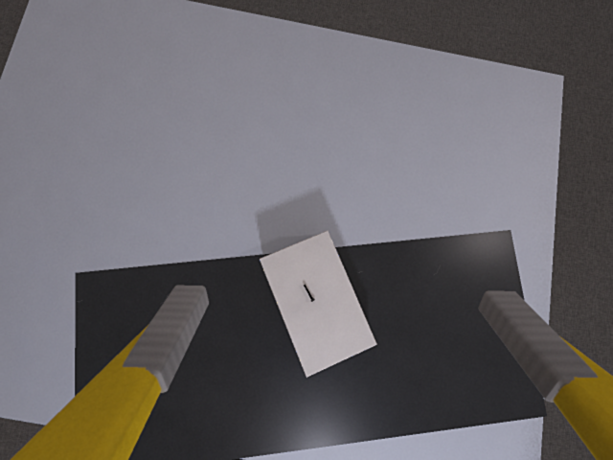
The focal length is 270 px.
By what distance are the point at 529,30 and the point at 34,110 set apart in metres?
1.90

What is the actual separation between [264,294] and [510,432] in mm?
354

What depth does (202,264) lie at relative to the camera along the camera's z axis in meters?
0.34

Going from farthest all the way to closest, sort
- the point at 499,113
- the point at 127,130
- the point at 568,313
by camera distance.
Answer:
the point at 568,313 → the point at 499,113 → the point at 127,130

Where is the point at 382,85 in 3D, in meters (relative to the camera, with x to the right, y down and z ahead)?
(0.111, -0.210, 0.388)

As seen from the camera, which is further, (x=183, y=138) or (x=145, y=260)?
(x=183, y=138)

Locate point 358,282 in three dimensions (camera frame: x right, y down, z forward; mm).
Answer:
(69, 69, 350)

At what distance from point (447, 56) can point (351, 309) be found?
0.40m

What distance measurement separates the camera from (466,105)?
1.277ft

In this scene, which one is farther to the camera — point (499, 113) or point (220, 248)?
point (499, 113)

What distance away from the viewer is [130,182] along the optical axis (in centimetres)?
35.5

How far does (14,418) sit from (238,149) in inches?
16.51

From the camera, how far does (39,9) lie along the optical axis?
0.38m

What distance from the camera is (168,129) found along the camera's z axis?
0.37 metres

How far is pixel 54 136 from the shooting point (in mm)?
359

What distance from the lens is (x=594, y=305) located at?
3.719 ft

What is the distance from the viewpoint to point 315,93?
0.38 metres

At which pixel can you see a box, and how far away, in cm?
(330,310), 30.3 cm
